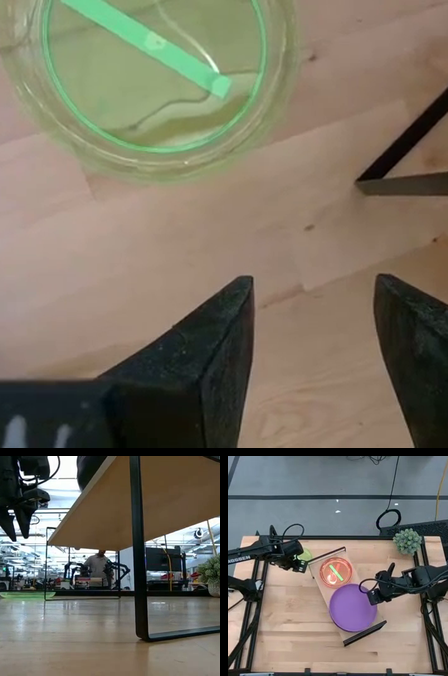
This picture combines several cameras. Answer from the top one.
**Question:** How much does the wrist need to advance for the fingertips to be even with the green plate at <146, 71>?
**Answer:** around 14.9 centimeters

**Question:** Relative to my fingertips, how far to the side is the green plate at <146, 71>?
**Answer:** left 8.7 centimeters

